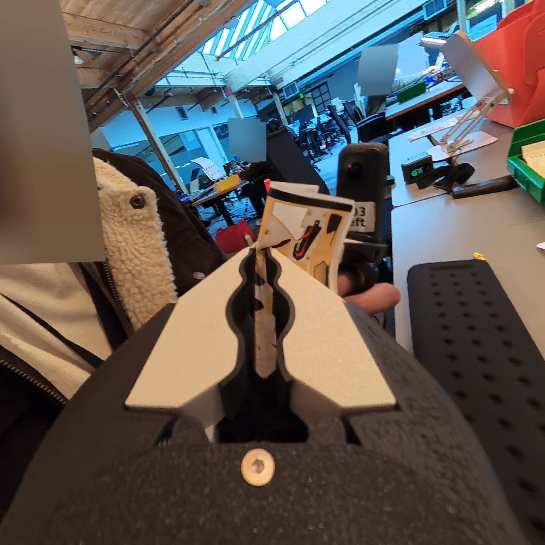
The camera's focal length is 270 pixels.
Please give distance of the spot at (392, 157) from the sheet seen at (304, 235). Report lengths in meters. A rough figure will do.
1.32 m

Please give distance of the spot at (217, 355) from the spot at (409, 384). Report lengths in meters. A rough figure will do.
0.05 m

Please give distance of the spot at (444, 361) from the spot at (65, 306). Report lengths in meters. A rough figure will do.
0.37 m

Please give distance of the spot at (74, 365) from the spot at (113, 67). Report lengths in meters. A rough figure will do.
6.32 m

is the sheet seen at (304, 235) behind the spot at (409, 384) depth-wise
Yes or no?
Yes

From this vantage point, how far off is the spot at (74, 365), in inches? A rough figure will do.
9 in

